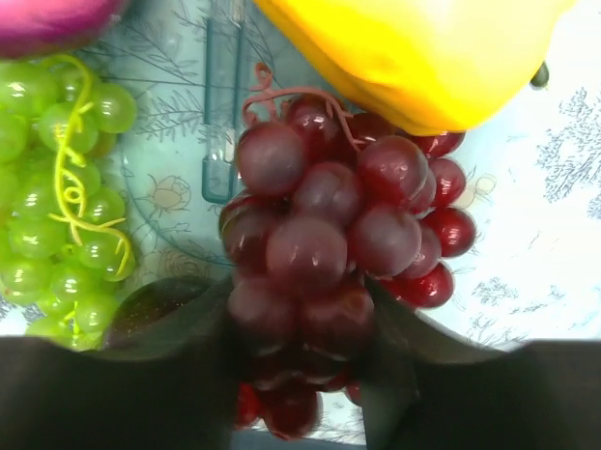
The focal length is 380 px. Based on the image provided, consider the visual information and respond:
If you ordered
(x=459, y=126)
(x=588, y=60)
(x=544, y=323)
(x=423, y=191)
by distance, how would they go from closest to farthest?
1. (x=459, y=126)
2. (x=423, y=191)
3. (x=588, y=60)
4. (x=544, y=323)

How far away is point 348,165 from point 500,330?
0.153m

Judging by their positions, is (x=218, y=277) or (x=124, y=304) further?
(x=218, y=277)

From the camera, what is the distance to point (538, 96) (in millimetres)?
151

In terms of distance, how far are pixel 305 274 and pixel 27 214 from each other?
114mm

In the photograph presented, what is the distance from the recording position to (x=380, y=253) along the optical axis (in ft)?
0.302

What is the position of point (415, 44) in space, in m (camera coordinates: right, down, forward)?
(0.021, -0.033, 0.068)

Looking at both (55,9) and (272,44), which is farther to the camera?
(272,44)

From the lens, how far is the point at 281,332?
92mm

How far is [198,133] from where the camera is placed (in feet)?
0.545

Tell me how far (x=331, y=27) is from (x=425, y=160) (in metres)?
0.044

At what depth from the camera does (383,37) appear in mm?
69

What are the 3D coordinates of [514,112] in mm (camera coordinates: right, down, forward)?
(88, -46, 155)

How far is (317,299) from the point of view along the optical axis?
0.298 ft

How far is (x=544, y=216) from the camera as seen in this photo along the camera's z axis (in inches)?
6.78

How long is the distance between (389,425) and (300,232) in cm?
4.3

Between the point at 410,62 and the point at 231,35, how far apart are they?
10.2 cm

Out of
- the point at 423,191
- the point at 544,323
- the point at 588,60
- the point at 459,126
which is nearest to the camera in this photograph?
the point at 459,126

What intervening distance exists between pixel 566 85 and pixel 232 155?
140mm

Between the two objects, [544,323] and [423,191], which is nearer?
[423,191]

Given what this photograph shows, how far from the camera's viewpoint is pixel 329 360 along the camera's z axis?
0.322ft

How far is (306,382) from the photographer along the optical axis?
111 mm

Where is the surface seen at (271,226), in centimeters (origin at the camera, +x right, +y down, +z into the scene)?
(-0.7, 0.0, 10.0)
